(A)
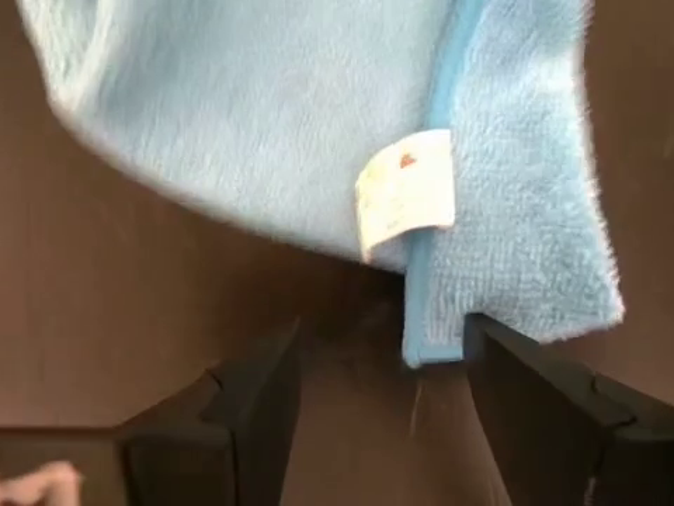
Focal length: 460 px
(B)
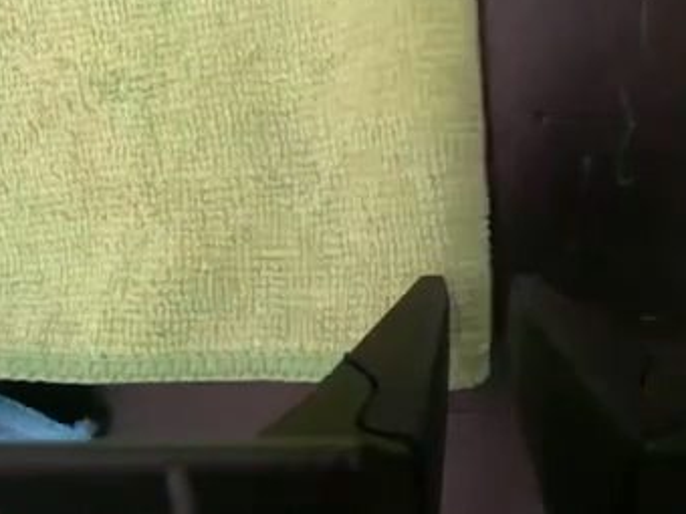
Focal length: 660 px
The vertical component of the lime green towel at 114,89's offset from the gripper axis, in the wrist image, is 3.1 cm up.
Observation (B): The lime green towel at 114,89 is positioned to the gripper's left.
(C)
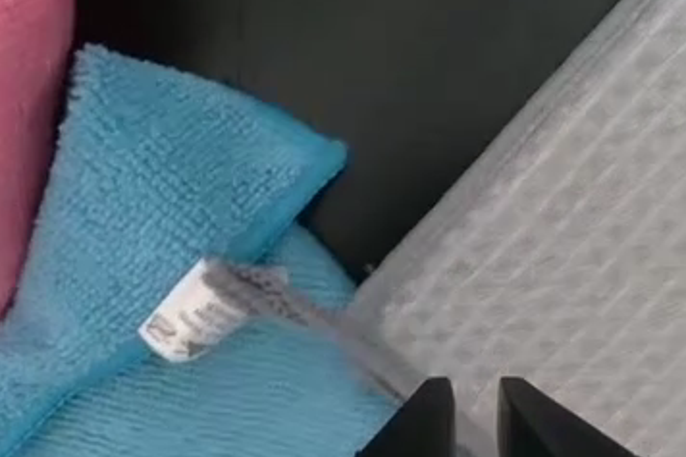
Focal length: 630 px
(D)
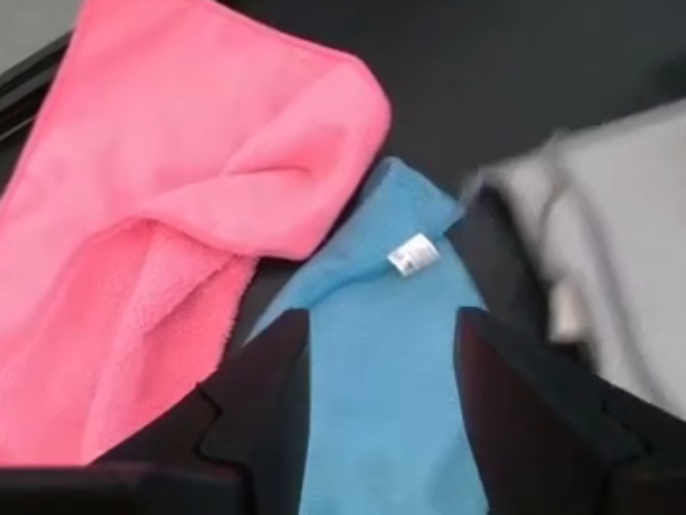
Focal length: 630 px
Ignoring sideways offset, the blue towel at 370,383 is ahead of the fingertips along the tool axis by 15.2 cm.
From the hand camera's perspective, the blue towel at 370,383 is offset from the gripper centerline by 11.0 cm down.
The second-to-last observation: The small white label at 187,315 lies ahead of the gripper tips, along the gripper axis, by 1.1 cm.
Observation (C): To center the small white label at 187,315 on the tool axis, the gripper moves 5.4 cm to the left and 1.3 cm up.
